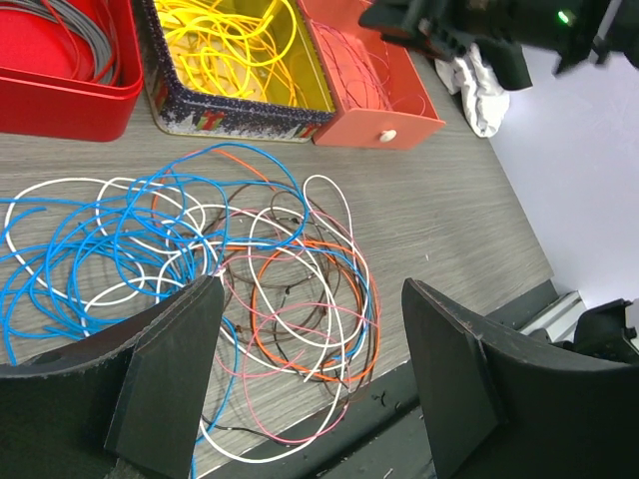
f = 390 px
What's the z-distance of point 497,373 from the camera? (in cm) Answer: 7.2
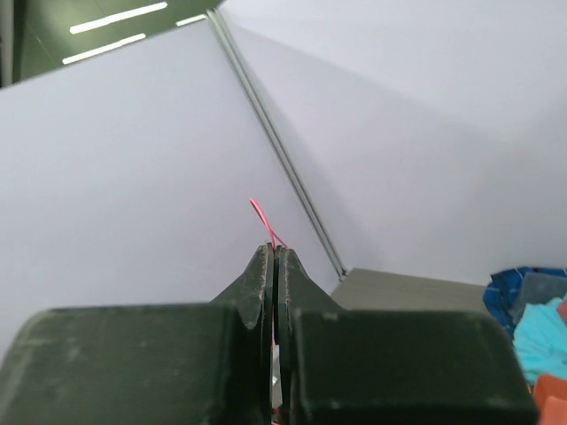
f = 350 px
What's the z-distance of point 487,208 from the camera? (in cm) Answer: 77.0
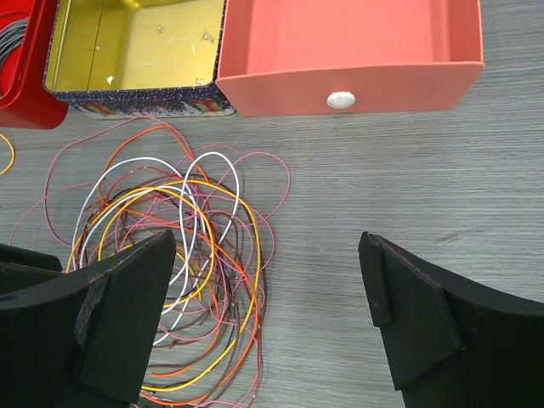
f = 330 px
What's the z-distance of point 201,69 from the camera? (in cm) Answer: 32.1
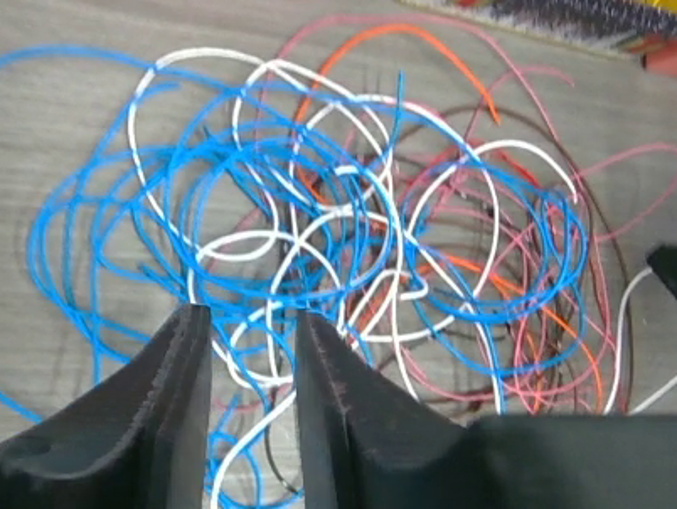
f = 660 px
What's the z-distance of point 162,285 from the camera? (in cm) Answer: 27.2
